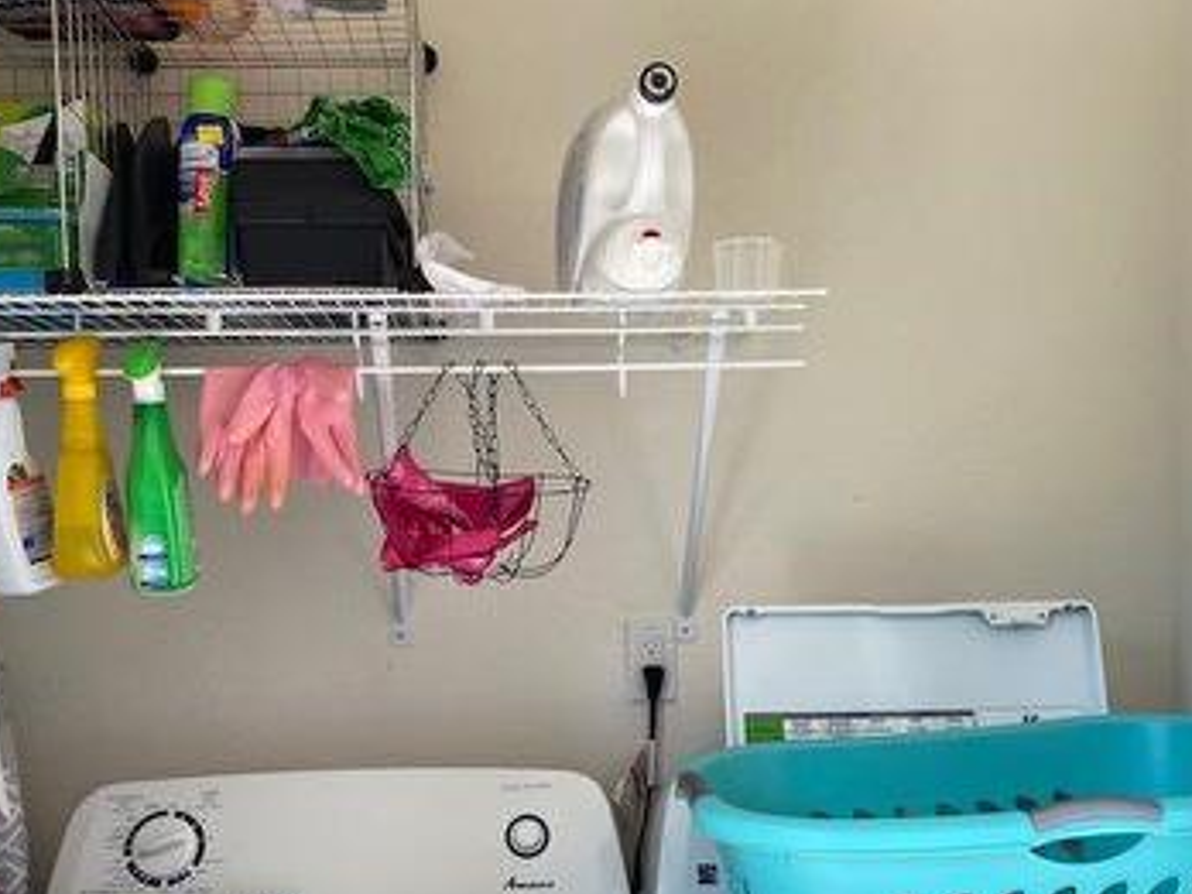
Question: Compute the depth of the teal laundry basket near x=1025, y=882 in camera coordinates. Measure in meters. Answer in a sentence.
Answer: Relative to the camera, the teal laundry basket near x=1025, y=882 sits at a depth of 2.00 m.

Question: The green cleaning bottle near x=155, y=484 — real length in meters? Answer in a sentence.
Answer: End to end, the green cleaning bottle near x=155, y=484 spans about 0.27 m.

